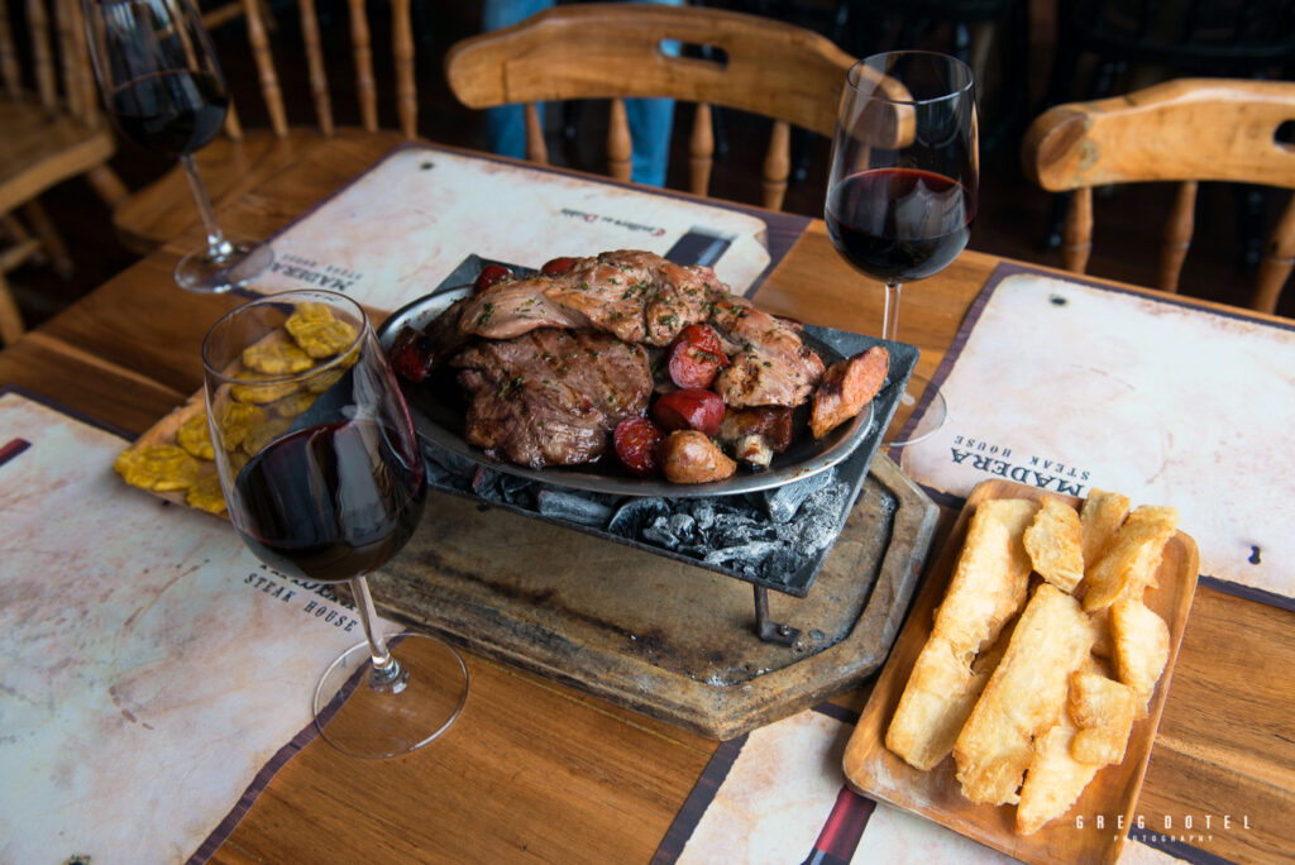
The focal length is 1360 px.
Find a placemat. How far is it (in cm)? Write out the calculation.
Pixel: (502, 225)
Opposite edges: (273, 237), (806, 221)
Size in the image = sqrt((806 - 273)^2 + (237 - 221)^2) = 533 px
True size ≈ 41.2 cm
Depth = focal length * true size / size in the image = 1360 * 41.2 / 533 = 105.1 cm
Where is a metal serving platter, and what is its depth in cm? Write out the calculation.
Pixel: (619, 482)
Opposite edges: (406, 400), (879, 431)
Size in the image = sqrt((879 - 406)^2 + (431 - 400)^2) = 474 px
True size ≈ 25.7 cm
Depth = focal length * true size / size in the image = 1360 * 25.7 / 474 = 73.7 cm
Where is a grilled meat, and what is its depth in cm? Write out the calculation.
Pixel: (600, 300)
Opposite edges: (457, 312), (724, 288)
Size in the image = sqrt((724 - 457)^2 + (312 - 288)^2) = 268 px
True size ≈ 14.8 cm
Depth = focal length * true size / size in the image = 1360 * 14.8 / 268 = 75.1 cm
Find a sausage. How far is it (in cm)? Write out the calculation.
Pixel: (847, 388)
Opposite edges: (810, 429), (884, 345)
Size in the image = sqrt((884 - 810)^2 + (429 - 345)^2) = 112 px
True size ≈ 5.9 cm
Depth = focal length * true size / size in the image = 1360 * 5.9 / 112 = 71.6 cm
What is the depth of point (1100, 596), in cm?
67.7
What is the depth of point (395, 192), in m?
1.114
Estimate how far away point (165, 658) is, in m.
0.735
